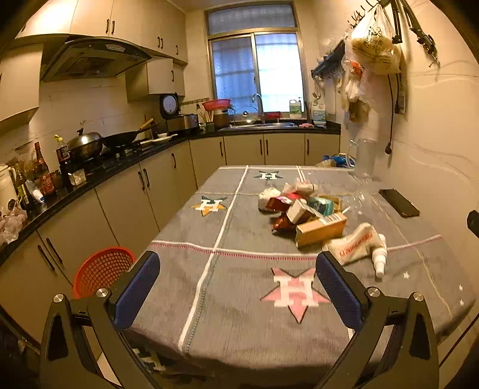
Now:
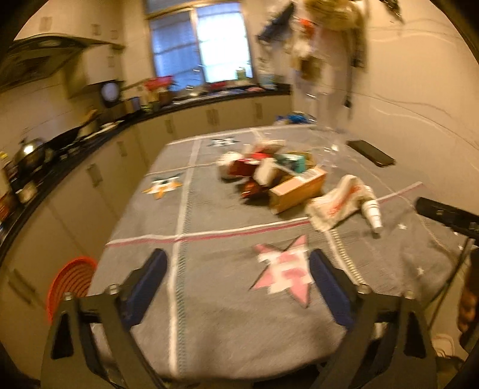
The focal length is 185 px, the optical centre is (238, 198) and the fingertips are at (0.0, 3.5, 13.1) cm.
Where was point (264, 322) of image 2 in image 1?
[263, 326]
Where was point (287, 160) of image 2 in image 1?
[318, 203]
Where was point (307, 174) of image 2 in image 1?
[330, 218]
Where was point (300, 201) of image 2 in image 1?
[320, 239]
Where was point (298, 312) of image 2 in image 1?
[291, 325]
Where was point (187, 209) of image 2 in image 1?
[226, 230]
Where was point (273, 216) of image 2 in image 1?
[295, 248]
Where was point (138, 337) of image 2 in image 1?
[161, 315]
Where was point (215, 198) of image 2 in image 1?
[251, 225]
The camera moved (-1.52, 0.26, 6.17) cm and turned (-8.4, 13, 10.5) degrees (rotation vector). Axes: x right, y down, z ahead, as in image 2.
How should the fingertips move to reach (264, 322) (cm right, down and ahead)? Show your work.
Match in image 1: (263, 326)
Lens distortion: too large to triangulate
Estimated depth: about 15.2 cm
Right of the camera: about 2.6 cm
Down from the camera: about 12.3 cm
From the fingertips = (right, down, depth) - fingertips = (2.6, 12.3, 15.2) - (0.0, 3.5, 13.1) = (2.6, 8.8, 2.1) cm
Is that point where the fingertips would close? no
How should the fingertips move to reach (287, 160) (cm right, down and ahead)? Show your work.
Match in image 1: (318, 203)
Lens distortion: too large to triangulate
Estimated depth: about 34.2 cm
Right of the camera: about 9.4 cm
Down from the camera: about -7.4 cm
From the fingertips = (right, down, depth) - fingertips = (9.4, -7.4, 34.2) - (0.0, 3.5, 13.1) = (9.4, -10.9, 21.1) cm
Is that point where the fingertips would close? no
